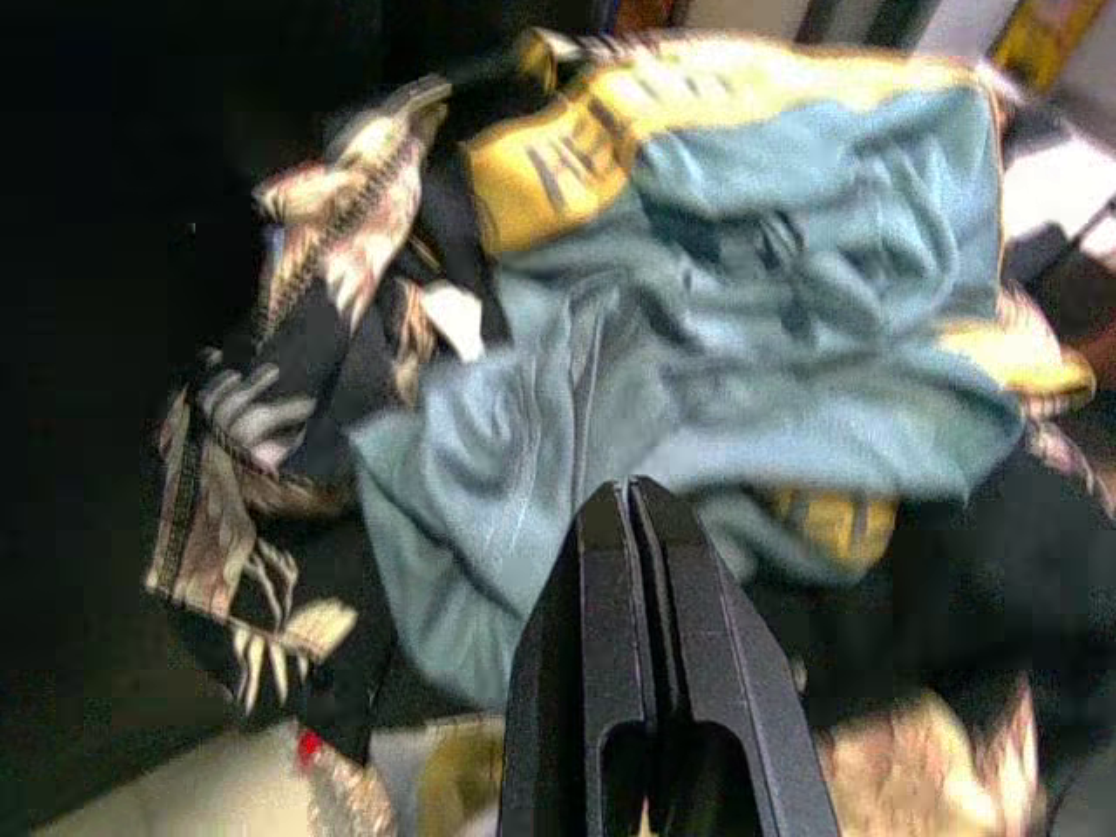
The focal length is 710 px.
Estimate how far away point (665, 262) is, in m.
0.224
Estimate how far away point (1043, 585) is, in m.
0.167
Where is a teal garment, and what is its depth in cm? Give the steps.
Location: (726, 335)
Endpoints: (629, 184), (760, 560)
Size in pixels = sqrt((760 - 629)^2 + (560 - 184)^2) = 398 px
True size ≈ 12.1 cm
Distance = focal length * true size / size in pixels = 710 * 12.1 / 398 = 21.6 cm
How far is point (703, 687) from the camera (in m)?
0.069
